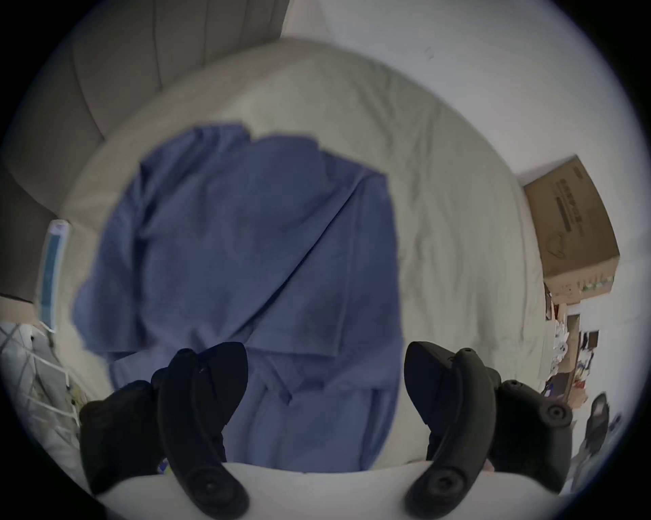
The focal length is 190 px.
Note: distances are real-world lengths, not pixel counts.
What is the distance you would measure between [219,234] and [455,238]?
0.327m

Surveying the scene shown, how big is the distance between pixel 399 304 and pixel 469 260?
17.7 centimetres

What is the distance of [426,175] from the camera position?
0.281 m

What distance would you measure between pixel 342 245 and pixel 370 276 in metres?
0.047

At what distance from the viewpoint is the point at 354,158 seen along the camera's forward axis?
240 millimetres

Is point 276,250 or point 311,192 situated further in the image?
point 311,192

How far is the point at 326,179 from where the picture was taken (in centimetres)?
22.0

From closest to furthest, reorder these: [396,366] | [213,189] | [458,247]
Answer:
[213,189] → [396,366] → [458,247]

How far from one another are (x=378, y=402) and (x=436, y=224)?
0.828ft

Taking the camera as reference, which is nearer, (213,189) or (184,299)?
(184,299)

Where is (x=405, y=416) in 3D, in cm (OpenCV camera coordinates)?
(10.1, 19.8, 17.9)

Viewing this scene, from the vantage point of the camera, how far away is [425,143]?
315mm

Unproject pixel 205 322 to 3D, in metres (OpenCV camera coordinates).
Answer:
(-0.106, 0.054, 0.144)

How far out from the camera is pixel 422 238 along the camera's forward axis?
24.0cm

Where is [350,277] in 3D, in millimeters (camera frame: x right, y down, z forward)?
(26, 17, 200)

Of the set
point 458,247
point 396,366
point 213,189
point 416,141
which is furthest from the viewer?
point 416,141

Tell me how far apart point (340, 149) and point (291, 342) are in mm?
245

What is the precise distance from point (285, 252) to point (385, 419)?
0.720 feet

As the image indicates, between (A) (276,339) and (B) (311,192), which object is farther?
(B) (311,192)

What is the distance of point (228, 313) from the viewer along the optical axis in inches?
5.97

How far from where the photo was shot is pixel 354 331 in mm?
188

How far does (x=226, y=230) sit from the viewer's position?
0.553 ft

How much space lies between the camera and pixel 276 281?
17.2 cm
